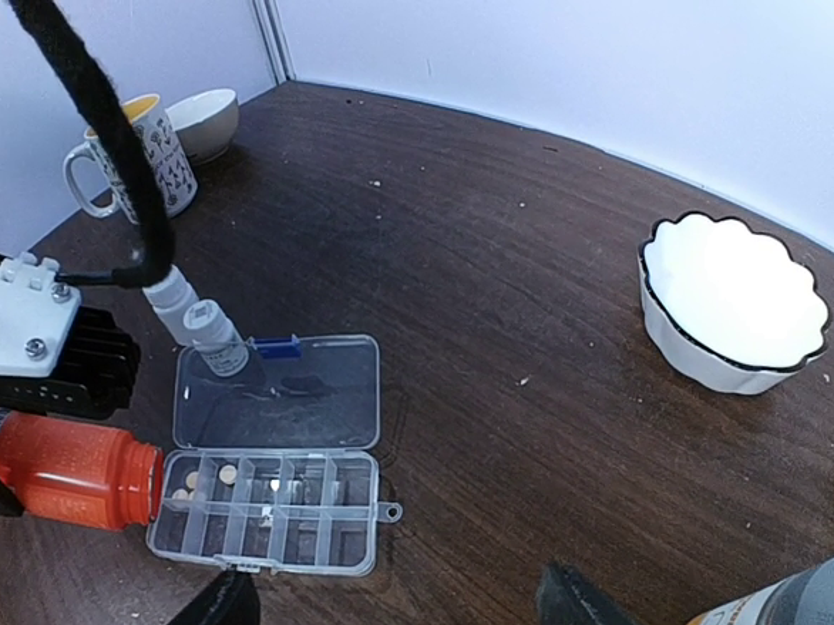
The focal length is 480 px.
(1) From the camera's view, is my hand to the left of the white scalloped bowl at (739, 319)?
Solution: Yes
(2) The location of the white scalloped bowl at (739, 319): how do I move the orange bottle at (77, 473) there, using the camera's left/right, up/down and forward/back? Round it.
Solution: Right 15 inches, up 3 inches, forward 4 inches
